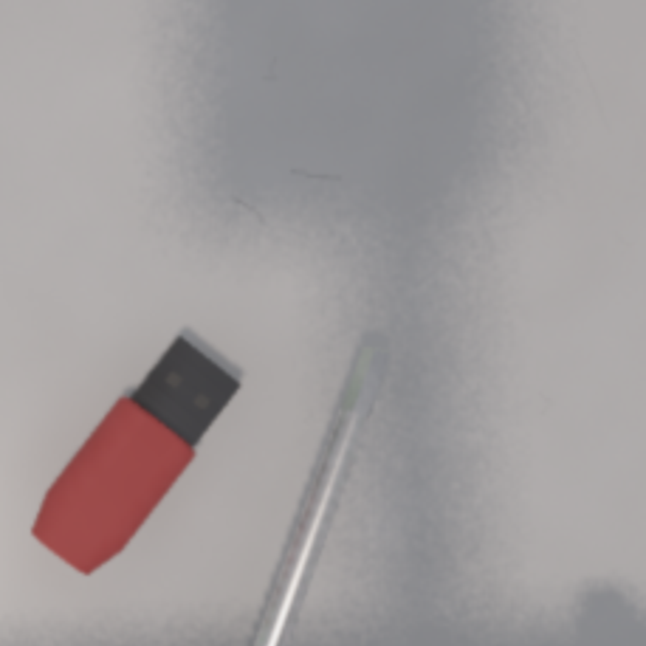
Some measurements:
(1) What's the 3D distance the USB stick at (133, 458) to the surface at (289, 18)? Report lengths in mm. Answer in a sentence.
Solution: Between the USB stick at (133, 458) and the surface at (289, 18), the distance is 72 millimeters.
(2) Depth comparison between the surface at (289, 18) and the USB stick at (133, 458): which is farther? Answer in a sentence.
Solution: Comparing how far the surface at (289, 18) and the USB stick at (133, 458) are from the camera, the farther is the surface at (289, 18).
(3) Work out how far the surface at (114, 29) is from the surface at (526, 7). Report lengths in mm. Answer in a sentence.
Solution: The estimated distance from the surface at (526, 7) to the surface at (114, 29) is 66 millimeters.
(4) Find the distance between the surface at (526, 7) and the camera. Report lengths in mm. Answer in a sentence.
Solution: The scene depth at the surface at (526, 7) is 161 millimeters.
